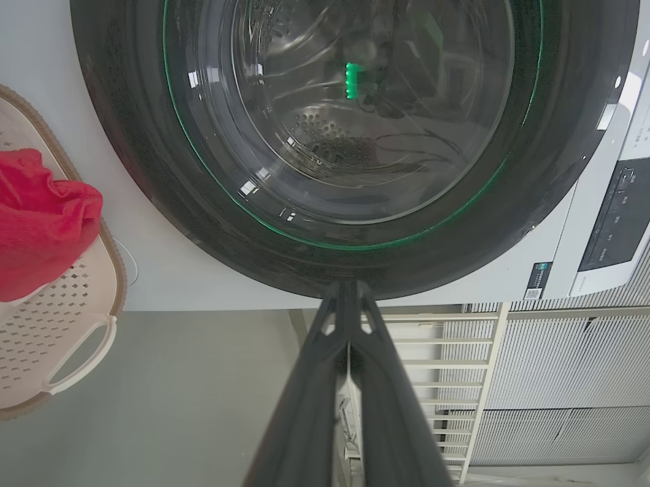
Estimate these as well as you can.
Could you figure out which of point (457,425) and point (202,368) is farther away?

point (457,425)

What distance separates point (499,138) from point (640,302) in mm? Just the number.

1785

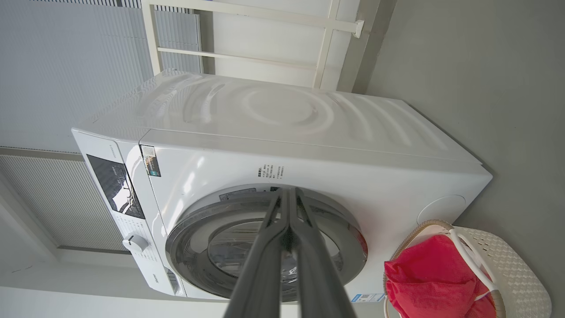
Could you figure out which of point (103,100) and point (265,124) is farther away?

point (103,100)

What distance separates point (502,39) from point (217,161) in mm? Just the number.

692

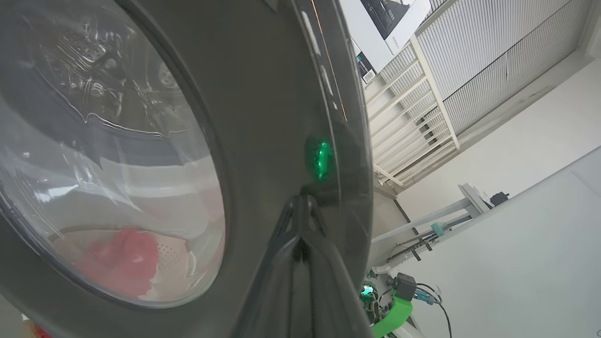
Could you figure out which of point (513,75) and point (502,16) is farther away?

point (513,75)

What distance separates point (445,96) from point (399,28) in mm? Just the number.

1819

